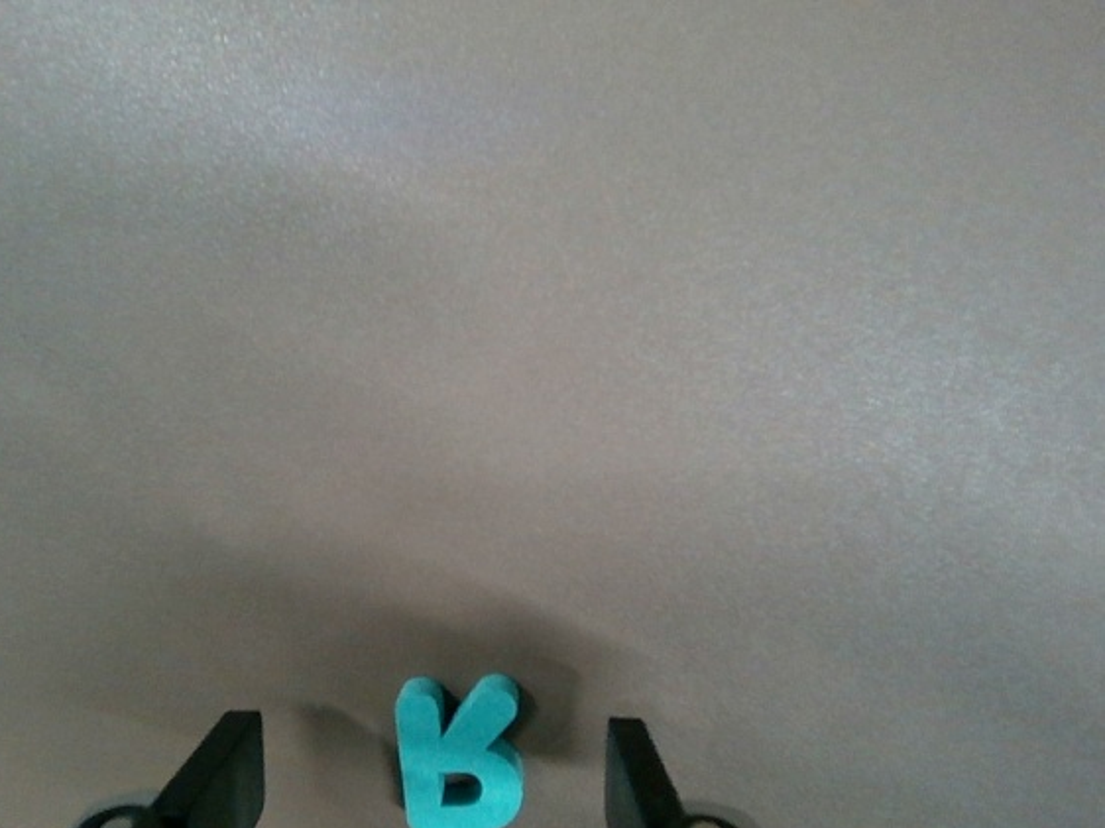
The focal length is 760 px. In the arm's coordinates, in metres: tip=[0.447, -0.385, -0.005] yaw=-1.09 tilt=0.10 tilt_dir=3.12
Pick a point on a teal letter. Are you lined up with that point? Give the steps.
Teal letter: at (461, 768)
Spot straight below the gripper: (434, 768)
Gap right in the picture: about 0.007 m
Gap up in the picture: about 0.007 m
Picture right, in the arm's axes = (cos(yaw), sin(yaw)) = (cos(-1.09), sin(-1.09)) = (0.462, -0.887)
Picture up, in the arm's axes = (-sin(yaw), cos(yaw)) = (0.887, 0.462)
Move = gap right * picture right + gap up * picture up = 0.007 * (0.462, -0.887) + 0.007 * (0.887, 0.462) = (0.009, -0.003) m
Goal = tip + move = (0.447, -0.385) + (0.009, -0.003) = (0.456, -0.388) m
Length of the move = sqrt(0.009^2 + (-0.003)^2) = 0.009 m
Lined up (within 0.02 m)? 0.009 < 0.02, so yes
